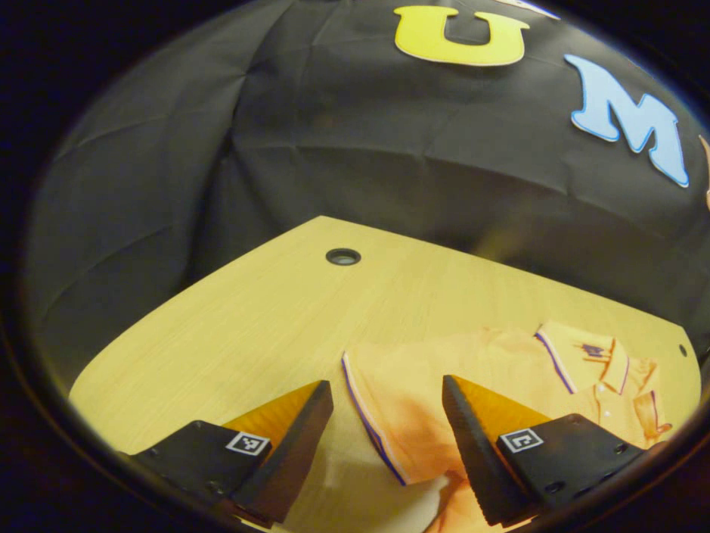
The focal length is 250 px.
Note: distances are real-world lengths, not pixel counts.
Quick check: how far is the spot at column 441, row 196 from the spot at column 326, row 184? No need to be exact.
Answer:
26 centimeters
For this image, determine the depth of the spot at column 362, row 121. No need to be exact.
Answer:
44 centimeters
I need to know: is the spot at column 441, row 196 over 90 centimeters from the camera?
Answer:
no
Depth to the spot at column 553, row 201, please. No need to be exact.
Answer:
34 centimeters
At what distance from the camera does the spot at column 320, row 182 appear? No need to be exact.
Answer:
54 centimeters
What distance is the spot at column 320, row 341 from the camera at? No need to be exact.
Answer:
21 centimeters
